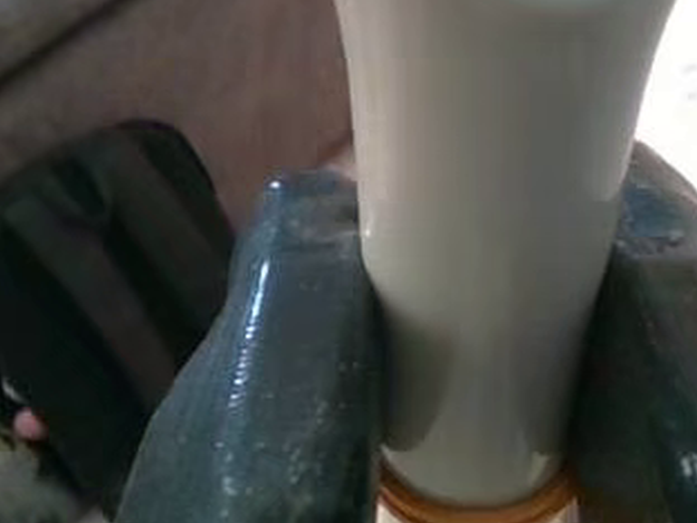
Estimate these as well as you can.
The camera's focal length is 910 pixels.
What's the camera's distance to the spot at 550,168? Answer: 0.063 metres
Measure the straight-line distance from the spot at 108,246 to the spot at 119,197. Answer: 0.051 metres
Checking: how far is the spot at 119,197 from my camera right now? Answer: 0.935 metres
What's the depth of the spot at 568,452 in this frame? Answer: 0.088 metres
At what distance from the camera does the spot at 59,255 appear? Answer: 0.908 metres
